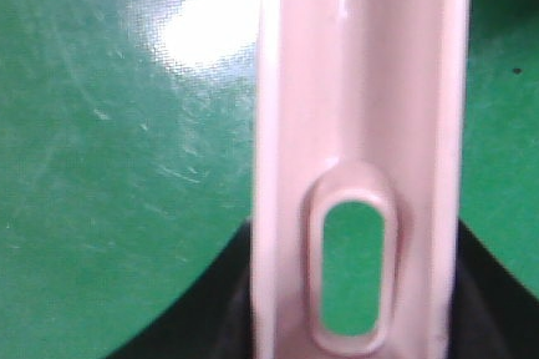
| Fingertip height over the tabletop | 8.2 cm |
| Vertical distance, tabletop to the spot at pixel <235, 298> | 11.4 cm |
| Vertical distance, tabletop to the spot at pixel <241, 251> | 10.1 cm |
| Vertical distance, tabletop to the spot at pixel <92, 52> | 0.0 cm |
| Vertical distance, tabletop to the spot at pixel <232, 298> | 11.4 cm |
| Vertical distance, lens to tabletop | 17.5 cm |
